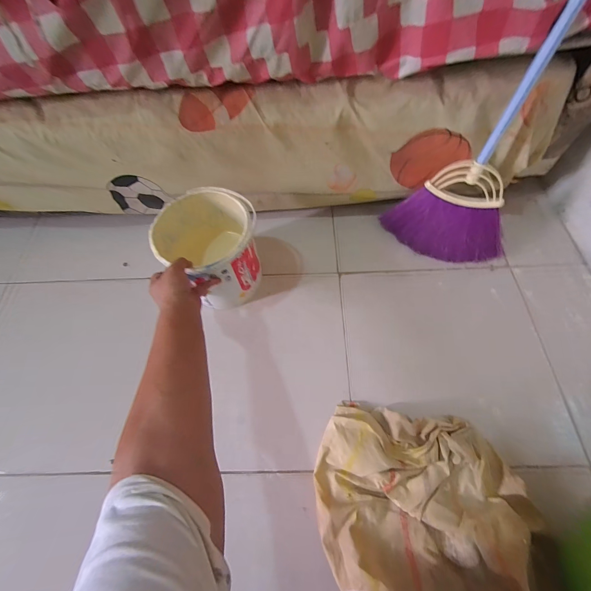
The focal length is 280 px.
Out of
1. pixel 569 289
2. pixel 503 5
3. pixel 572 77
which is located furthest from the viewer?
pixel 569 289

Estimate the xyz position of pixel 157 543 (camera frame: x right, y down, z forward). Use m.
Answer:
(-0.098, 0.177, 0.203)

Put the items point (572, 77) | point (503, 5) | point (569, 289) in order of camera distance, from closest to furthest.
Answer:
1. point (503, 5)
2. point (572, 77)
3. point (569, 289)

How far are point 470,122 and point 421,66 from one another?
14.3 centimetres

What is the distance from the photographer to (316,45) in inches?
17.85

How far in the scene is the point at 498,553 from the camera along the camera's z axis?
409 mm

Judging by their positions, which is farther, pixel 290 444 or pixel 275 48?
pixel 290 444

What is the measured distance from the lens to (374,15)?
1.354 feet

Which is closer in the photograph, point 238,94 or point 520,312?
point 238,94

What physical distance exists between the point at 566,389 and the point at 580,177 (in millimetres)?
514

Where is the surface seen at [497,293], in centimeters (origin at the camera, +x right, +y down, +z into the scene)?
(46.0, -0.4, 64.8)

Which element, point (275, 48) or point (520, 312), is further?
point (520, 312)

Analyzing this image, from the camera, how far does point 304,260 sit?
0.706m

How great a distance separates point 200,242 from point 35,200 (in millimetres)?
480

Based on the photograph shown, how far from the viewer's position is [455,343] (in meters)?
0.615

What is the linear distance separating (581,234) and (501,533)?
680 millimetres

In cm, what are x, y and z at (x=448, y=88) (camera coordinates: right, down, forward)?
(27.5, -37.1, 50.9)

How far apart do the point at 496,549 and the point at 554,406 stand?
0.284 m

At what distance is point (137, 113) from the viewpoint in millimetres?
559

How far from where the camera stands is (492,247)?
653 mm

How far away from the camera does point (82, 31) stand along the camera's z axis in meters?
0.431

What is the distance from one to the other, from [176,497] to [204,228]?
547 mm

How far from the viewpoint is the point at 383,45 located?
453 mm
